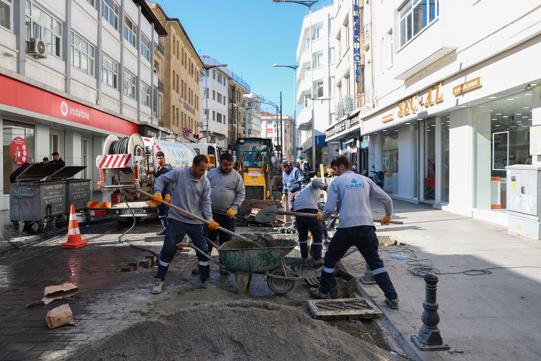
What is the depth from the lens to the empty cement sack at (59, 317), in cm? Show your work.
Opposite edges: (46, 322), (71, 313)
Real size parallel to the image plane ≈ 28.7 cm
Size in the image = √((71 - 46)² + (322 - 313)²) = 27 px
Focal length ≈ 390 px
Depth = focal length · real size / size in the image = 390 · 28.7 / 27 = 414.6 cm
